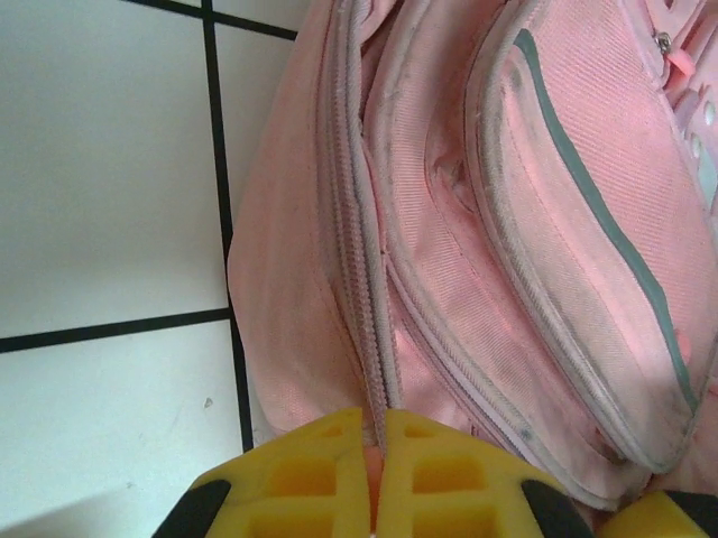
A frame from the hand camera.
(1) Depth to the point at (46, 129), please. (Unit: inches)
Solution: ~4.7 inches
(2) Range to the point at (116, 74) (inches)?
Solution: ~5.1 inches
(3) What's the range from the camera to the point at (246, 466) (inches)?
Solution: ~2.7 inches
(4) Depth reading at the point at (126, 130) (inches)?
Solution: ~5.1 inches
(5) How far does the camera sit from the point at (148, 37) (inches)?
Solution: ~5.3 inches
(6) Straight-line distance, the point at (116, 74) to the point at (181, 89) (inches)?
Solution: ~0.7 inches
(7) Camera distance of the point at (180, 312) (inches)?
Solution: ~5.4 inches
